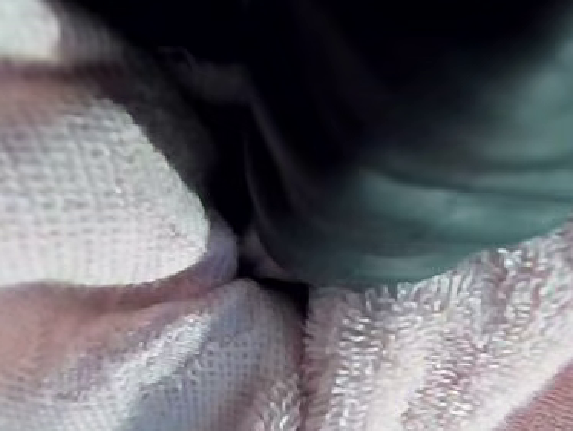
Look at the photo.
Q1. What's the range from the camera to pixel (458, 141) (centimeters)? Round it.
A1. 7 centimeters

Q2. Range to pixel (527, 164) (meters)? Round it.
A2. 0.07 meters

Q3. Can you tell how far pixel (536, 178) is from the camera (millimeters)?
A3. 77 millimeters

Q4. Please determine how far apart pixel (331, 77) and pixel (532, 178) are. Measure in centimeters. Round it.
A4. 4 centimeters

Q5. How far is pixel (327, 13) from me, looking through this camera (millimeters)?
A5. 72 millimeters

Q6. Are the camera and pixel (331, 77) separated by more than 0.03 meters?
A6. Yes

